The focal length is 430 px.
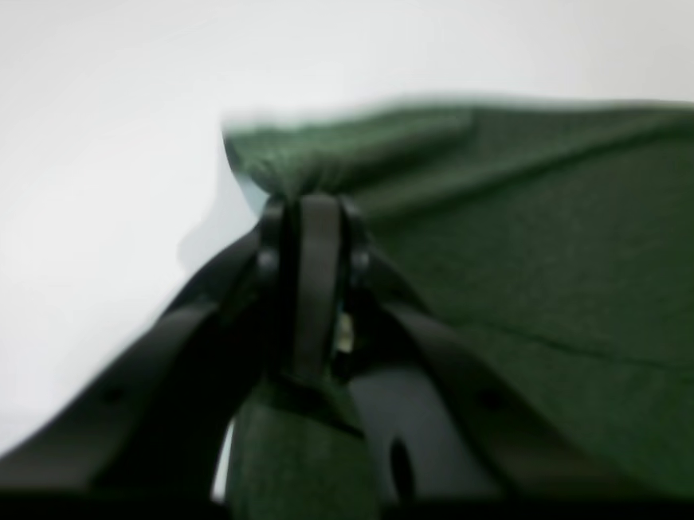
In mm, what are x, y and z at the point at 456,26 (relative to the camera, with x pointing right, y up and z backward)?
(53, 114, -215)

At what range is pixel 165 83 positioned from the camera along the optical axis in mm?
167

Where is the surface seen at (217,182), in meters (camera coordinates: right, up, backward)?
(-0.052, 0.031, -0.168)

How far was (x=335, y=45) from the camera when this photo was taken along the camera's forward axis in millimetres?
193

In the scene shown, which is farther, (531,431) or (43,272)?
(43,272)

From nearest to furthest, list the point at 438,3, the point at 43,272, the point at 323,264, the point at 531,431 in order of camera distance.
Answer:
the point at 531,431, the point at 323,264, the point at 43,272, the point at 438,3

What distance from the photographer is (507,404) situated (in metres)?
0.064

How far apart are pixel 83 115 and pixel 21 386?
3.93 inches

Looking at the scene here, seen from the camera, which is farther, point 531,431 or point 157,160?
point 157,160

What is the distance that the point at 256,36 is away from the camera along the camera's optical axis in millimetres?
182

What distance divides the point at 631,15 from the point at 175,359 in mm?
307

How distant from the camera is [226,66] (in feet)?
0.578

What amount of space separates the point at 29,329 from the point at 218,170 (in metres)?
0.088

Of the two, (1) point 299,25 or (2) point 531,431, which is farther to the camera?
(1) point 299,25

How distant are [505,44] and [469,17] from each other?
0.074ft

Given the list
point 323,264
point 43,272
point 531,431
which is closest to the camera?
point 531,431

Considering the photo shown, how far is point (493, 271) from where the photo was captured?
18.4 cm

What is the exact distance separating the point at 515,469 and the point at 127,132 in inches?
6.55

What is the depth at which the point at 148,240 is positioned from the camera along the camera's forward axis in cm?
15.6

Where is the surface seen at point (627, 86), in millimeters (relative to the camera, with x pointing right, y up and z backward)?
(150, 94, -244)

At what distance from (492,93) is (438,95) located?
29 millimetres

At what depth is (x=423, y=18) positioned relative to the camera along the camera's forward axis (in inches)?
8.26

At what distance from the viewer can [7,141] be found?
0.478 feet
